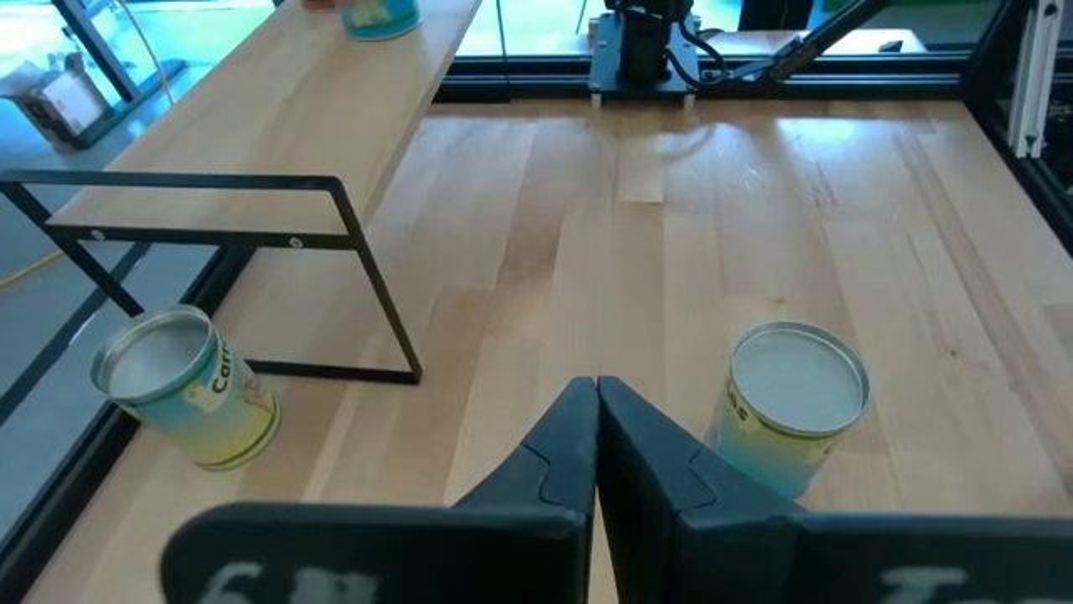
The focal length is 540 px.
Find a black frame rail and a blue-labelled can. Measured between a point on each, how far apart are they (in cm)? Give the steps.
Black frame rail: at (64, 234), depth ≈ 32.5 cm
Blue-labelled can: at (173, 374), depth ≈ 32.0 cm
Offset across the image ≈ 10.9 cm
Depth offset = 32.5 − 32.0 = 0.5 cm
Straight-line distance = √(offset across the image² + depth offset²) = √(10.9² + 0.5²) = 10.9 cm
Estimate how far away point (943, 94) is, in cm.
59.7
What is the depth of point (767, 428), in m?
0.269
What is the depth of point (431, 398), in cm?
39.7
